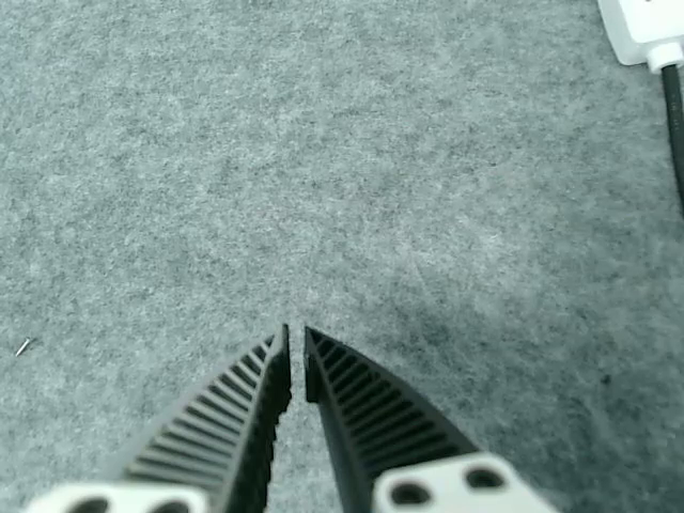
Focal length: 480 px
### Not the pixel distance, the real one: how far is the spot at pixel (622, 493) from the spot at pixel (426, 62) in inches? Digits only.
5.8

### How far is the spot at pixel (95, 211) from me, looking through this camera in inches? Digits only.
7.1

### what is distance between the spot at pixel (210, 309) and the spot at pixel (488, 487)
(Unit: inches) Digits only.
4.4

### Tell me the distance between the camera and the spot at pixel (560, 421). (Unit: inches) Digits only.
5.5

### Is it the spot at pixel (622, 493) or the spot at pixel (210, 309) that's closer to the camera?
spot at pixel (622, 493)

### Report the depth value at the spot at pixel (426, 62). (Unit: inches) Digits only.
6.8

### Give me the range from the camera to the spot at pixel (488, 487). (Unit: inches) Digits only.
2.9

